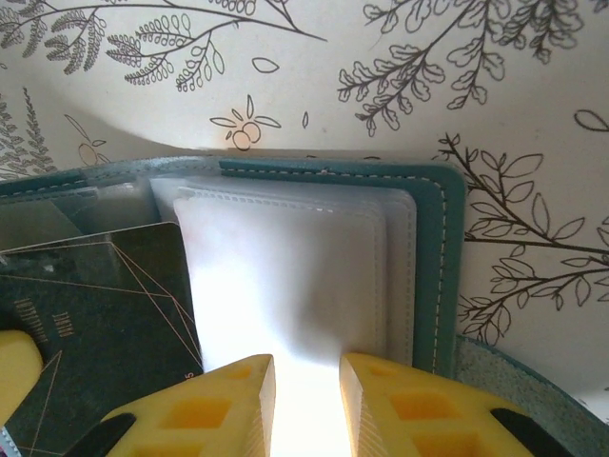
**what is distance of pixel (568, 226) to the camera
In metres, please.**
Around 0.066 metres.

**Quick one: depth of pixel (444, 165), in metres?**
That's 0.071 metres.

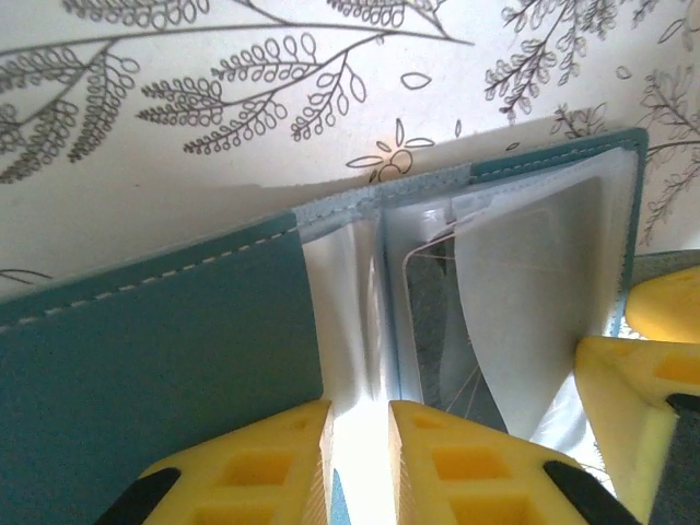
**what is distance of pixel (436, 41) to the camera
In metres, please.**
Around 0.082 metres.

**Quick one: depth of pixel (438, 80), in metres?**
That's 0.085 metres.

